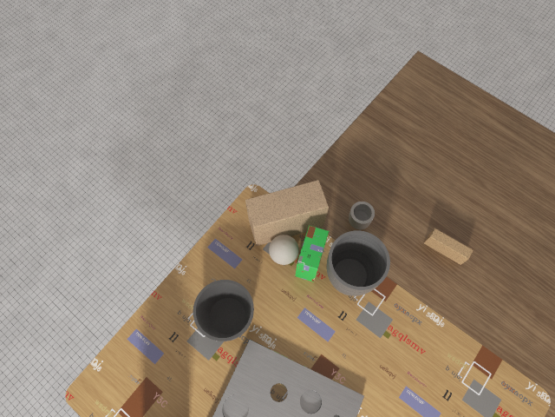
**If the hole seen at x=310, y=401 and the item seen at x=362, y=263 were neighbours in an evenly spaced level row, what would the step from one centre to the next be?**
about 16.4 cm

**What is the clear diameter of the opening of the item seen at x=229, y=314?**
about 6.6 cm

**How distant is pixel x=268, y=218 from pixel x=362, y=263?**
about 14.6 cm

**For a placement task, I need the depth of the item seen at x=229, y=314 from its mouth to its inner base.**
about 4.6 cm

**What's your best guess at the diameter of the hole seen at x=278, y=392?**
about 2.1 cm

